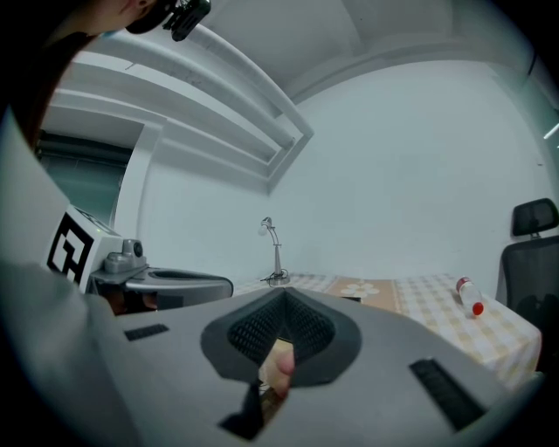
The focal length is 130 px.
- the surface at (366, 264) distance to camera: 27 inches
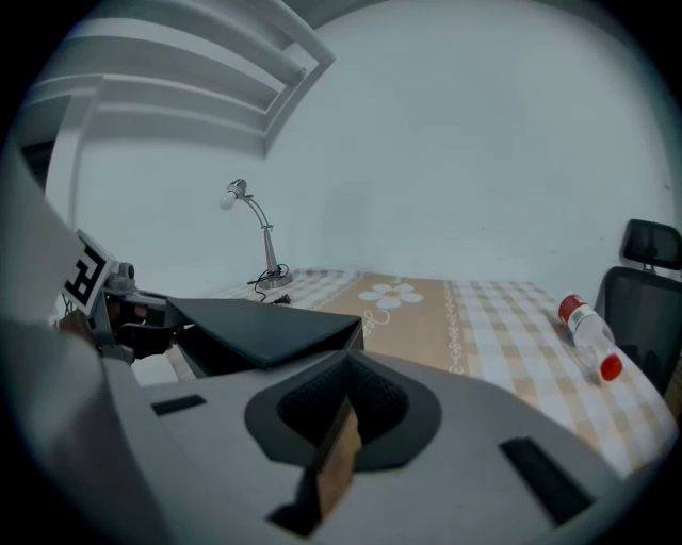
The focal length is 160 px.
- the surface at (427, 236) distance to camera: 20 inches
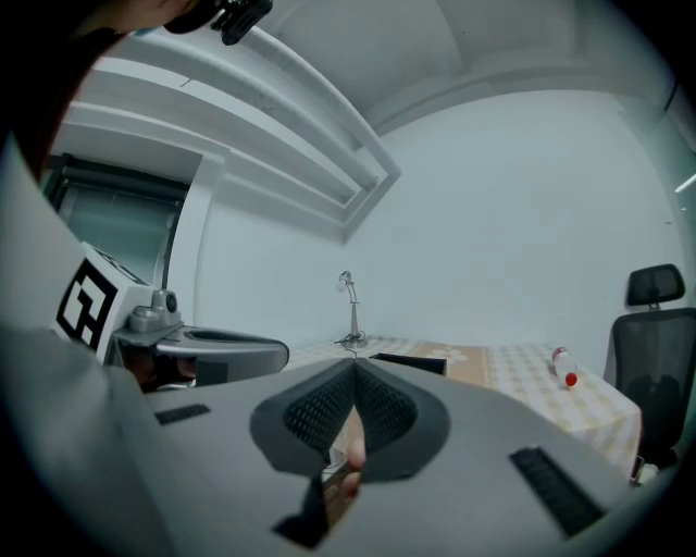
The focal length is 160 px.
- the surface at (368, 334) distance to camera: 42 inches
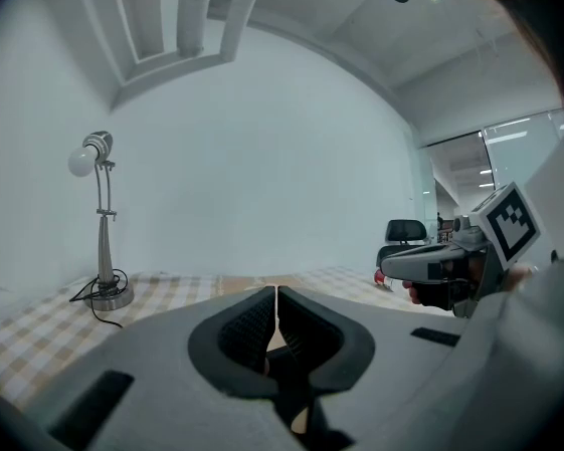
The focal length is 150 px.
- the surface at (185, 298) distance to camera: 15 inches
